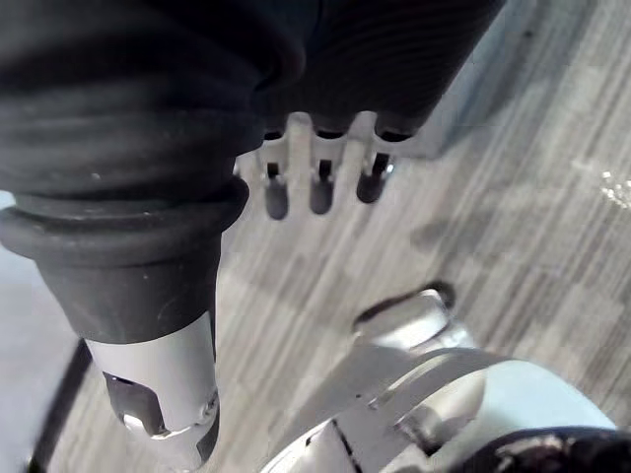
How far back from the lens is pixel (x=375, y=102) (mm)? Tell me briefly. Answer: 93mm, roughly.
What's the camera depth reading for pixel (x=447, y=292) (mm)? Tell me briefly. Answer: Approximately 515mm.
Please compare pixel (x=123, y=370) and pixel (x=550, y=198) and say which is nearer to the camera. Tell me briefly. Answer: Looks like pixel (x=123, y=370).
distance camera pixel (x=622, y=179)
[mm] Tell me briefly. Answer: About 440mm from the camera.
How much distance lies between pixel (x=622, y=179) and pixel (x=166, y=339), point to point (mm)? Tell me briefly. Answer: Straight line: 645mm.
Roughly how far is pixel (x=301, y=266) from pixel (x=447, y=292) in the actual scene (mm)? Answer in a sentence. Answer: It comes to 272mm.
